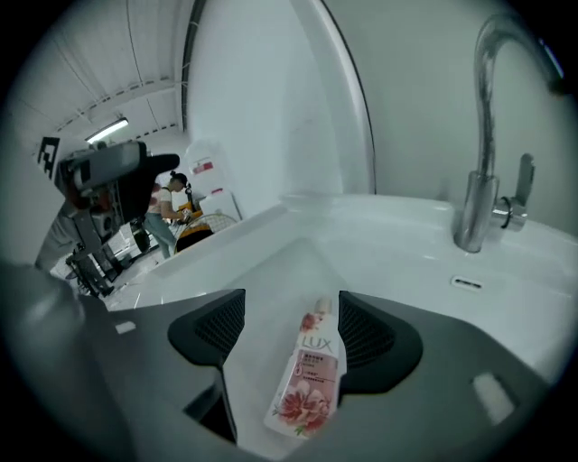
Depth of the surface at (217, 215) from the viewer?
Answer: 104.5 centimetres.
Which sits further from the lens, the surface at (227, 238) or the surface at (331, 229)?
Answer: The surface at (227, 238).
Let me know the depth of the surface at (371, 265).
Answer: 19.8 centimetres.
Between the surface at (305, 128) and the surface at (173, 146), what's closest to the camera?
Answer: The surface at (305, 128).
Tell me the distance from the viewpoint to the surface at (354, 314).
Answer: 6.4 centimetres.
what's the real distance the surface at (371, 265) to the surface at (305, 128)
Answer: 34.6 centimetres.
